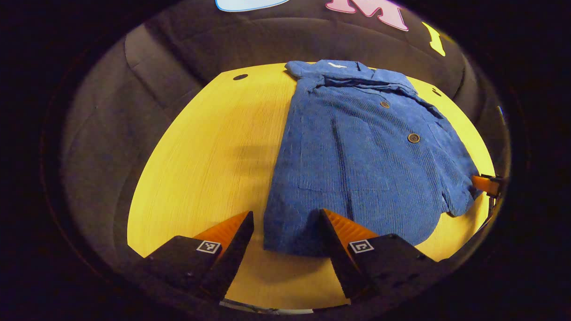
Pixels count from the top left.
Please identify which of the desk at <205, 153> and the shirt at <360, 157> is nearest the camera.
The closer one is the shirt.

